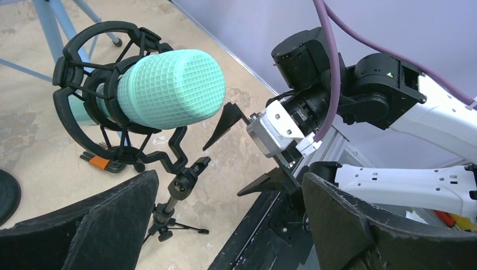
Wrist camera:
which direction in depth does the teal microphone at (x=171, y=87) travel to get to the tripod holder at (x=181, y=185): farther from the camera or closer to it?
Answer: Farther.
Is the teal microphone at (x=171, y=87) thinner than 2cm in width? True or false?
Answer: False.
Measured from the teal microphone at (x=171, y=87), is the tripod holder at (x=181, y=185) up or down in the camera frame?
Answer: Down.
